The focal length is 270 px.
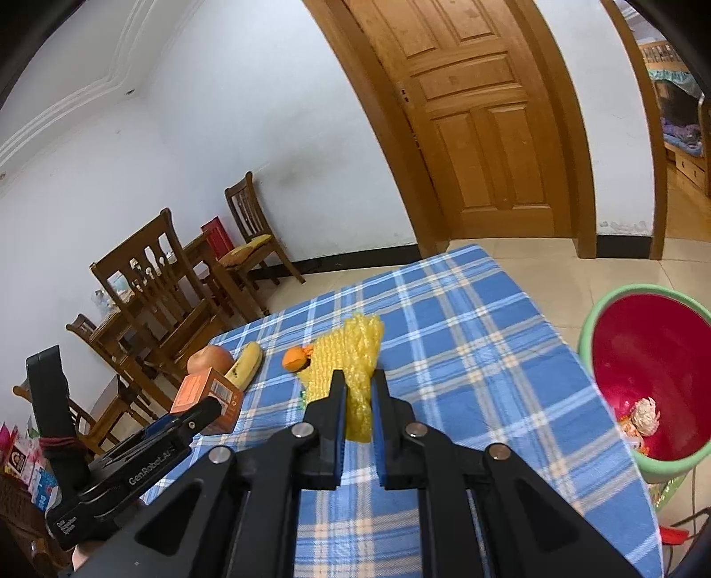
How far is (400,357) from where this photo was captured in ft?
0.954

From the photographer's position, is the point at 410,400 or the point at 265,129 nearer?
the point at 410,400

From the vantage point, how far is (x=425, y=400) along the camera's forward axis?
0.234 metres

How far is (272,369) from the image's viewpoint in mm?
365

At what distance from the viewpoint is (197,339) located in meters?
1.020

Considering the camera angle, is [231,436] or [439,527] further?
[231,436]

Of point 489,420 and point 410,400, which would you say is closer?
point 489,420

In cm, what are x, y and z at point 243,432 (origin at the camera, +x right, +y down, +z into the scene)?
(-13.5, 14.8, 28.4)

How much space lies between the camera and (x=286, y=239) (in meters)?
1.956

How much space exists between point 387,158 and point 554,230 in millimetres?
979

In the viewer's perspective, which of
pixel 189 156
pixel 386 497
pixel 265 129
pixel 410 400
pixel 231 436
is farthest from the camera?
pixel 189 156

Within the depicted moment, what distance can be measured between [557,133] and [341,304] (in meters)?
1.332

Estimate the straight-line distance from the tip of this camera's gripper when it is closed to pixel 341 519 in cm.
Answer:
13.6

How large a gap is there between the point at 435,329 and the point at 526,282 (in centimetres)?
102.3

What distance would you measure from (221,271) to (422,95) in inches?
56.03

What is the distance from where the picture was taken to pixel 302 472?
0.064m

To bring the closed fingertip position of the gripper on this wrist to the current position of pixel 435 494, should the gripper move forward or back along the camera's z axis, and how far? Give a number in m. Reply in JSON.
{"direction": "back", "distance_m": 0.079}

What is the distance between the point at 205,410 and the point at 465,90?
1524 mm

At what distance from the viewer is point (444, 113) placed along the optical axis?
108.4 centimetres

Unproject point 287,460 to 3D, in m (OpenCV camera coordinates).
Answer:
(-0.018, 0.040, 0.063)

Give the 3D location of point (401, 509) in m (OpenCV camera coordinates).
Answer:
(0.034, 0.149, 0.160)

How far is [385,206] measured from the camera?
4.613ft

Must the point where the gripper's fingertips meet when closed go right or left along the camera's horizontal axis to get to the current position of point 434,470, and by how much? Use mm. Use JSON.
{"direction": "right", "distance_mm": 19}

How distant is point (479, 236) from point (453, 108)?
29.97 inches

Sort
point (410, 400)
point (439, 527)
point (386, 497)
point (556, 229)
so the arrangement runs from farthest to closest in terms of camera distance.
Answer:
point (556, 229) > point (410, 400) > point (386, 497) > point (439, 527)

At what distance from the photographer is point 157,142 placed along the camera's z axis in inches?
71.25

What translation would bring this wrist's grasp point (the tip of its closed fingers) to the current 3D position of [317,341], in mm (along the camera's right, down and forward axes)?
(-26, -16, 41)
